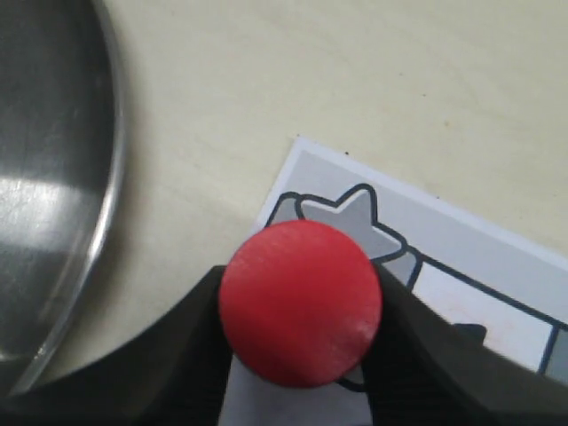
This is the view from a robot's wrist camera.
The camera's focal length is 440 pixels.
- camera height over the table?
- 5.9 inches
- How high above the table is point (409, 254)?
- 0.0 inches
